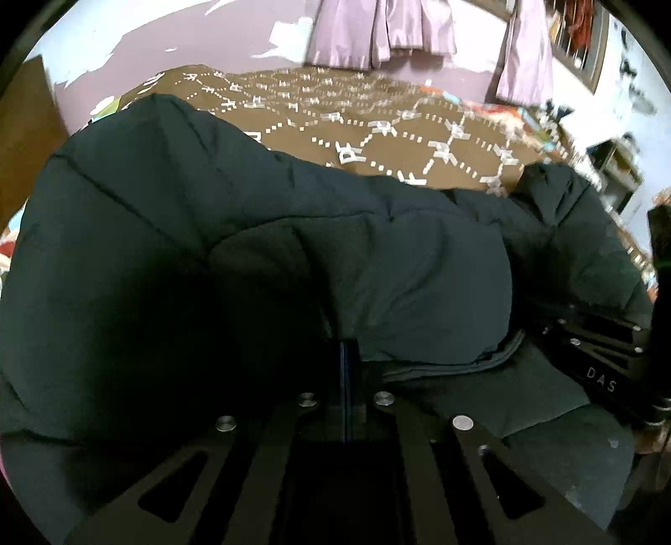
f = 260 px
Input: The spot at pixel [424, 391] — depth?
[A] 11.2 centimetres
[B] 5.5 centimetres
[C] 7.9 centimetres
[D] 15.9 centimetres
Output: [A] 11.2 centimetres
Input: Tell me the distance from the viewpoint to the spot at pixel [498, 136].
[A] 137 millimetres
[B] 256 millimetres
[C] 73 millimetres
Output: [B] 256 millimetres
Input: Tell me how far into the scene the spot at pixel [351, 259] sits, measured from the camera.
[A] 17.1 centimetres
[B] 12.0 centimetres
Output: [B] 12.0 centimetres
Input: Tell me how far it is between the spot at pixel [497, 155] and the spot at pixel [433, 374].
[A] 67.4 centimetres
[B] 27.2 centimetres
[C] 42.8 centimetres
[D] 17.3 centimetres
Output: [B] 27.2 centimetres
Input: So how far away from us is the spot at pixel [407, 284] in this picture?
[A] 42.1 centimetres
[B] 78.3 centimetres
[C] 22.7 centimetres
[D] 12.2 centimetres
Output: [D] 12.2 centimetres
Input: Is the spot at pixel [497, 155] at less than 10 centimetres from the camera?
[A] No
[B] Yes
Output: [A] No
